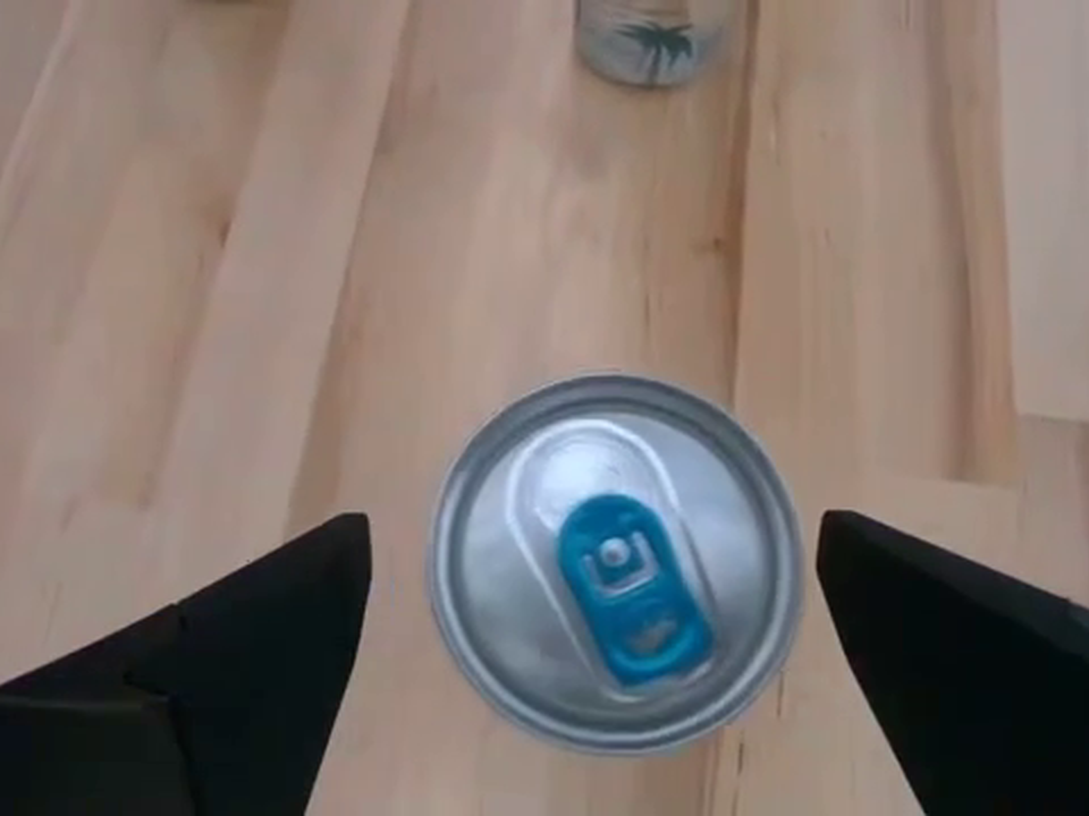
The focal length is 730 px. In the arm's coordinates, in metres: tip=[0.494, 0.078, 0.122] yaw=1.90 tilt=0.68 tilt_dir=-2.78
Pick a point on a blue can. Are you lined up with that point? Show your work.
Blue can: at (613, 563)
Spot straight below the gripper: (606, 537)
Offset right in the picture ≈ 0.000 m
Offset up in the picture ≈ -0.005 m
Picture right, in the arm's axes = (cos(yaw), sin(yaw)) = (cos(1.90), sin(1.90)) = (-0.323, 0.946)
Picture up, in the arm's axes = (-sin(yaw), cos(yaw)) = (-0.946, -0.323)
Move = offset right · picture right + offset up · picture up = 0.000 · (-0.323, 0.946) + (-0.005) · (-0.946, -0.323) = (0.005, 0.002) m
New position = tip + move = (0.494, 0.078) + (0.005, 0.002) = (0.499, 0.080) m
Distance to move = √(0.005² + 0.002²) = 0.005 m
Lined up (within 0.02 m)? 0.005 < 0.02, so yes
